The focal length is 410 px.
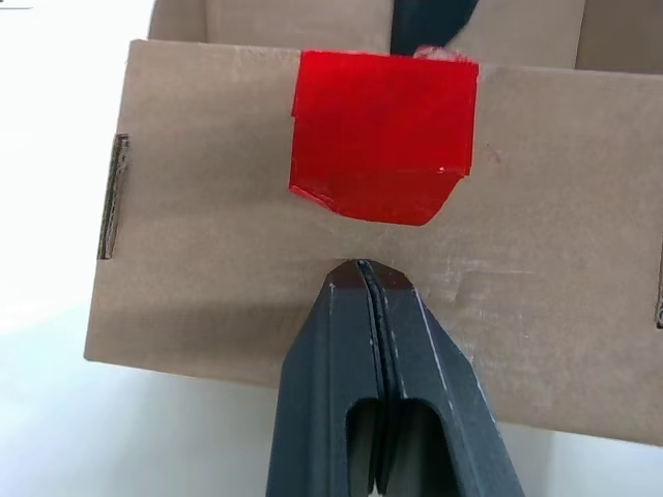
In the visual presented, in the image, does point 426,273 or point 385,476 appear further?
point 426,273

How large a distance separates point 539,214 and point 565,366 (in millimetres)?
37

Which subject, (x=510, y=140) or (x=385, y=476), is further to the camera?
(x=510, y=140)

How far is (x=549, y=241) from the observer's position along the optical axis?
4.00 inches

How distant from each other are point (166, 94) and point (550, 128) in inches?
3.98

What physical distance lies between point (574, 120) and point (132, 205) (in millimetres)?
117

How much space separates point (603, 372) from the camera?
3.82 inches

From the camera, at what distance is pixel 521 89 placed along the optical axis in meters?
0.104

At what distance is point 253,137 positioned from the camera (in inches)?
4.22

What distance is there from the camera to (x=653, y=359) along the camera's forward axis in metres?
0.097

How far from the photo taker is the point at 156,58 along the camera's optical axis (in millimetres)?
110

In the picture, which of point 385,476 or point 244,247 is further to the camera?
point 244,247

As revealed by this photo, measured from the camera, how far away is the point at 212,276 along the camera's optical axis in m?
0.106

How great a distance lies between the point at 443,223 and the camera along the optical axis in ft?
0.340

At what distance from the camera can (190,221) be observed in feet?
0.353

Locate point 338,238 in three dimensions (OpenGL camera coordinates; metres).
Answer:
(0.002, 0.003, -0.105)

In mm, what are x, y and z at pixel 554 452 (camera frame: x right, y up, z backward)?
(61, -55, -110)

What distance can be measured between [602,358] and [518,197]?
0.044 meters

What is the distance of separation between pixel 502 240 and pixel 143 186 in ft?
0.310

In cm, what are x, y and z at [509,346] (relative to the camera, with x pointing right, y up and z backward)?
(4.3, -2.4, -9.9)

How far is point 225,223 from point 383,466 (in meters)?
0.069
